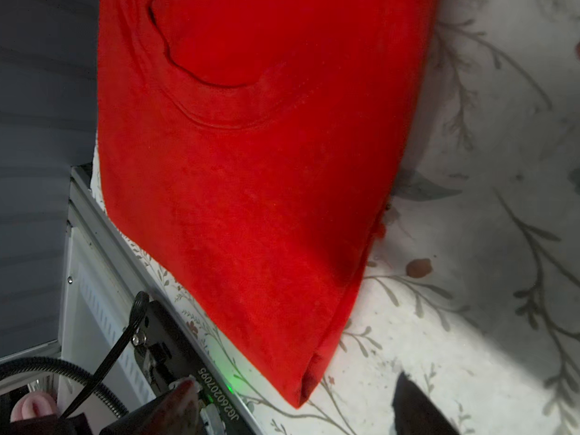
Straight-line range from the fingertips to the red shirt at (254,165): 10 centimeters.
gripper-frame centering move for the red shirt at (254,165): Left: 2 centimeters; up: 4 centimeters.
